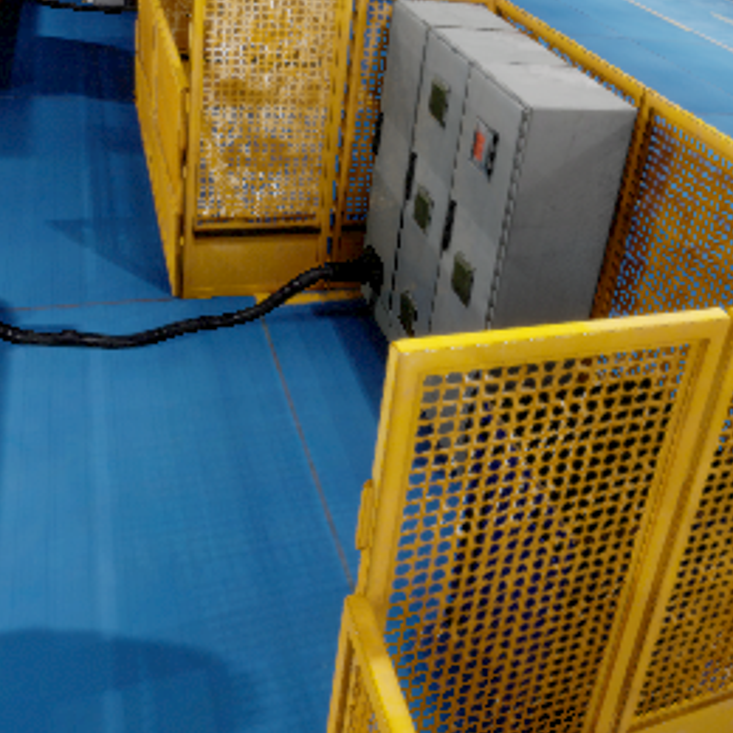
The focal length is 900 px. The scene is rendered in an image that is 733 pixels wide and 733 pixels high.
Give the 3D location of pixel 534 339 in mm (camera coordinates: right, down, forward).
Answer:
(423, -76, 2230)

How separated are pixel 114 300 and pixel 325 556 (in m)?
2.64

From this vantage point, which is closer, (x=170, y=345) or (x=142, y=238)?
(x=170, y=345)

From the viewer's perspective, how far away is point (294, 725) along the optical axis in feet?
13.2

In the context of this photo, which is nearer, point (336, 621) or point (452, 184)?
point (336, 621)

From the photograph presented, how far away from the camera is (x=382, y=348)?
6.22m

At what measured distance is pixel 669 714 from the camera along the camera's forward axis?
349cm

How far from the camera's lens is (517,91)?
411 cm

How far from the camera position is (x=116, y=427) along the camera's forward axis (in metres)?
5.41

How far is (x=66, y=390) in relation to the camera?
5637 mm

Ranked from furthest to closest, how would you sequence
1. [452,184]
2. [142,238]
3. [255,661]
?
[142,238] → [452,184] → [255,661]

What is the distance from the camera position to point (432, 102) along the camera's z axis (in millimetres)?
4945

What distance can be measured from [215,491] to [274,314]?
1721mm

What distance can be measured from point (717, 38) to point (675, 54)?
2.49 metres

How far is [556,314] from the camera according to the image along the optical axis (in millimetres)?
4707

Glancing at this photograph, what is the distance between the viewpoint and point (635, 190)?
447 cm

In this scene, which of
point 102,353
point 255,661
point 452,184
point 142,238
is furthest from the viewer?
point 142,238

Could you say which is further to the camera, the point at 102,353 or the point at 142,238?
the point at 142,238

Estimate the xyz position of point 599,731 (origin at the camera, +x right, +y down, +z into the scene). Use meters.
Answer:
(0.83, 1.21, 3.34)

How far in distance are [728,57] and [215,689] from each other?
14384mm

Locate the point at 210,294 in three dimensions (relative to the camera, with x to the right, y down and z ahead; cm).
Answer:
(-103, -56, 656)

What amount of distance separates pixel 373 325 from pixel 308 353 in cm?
57

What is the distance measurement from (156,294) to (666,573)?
445 cm
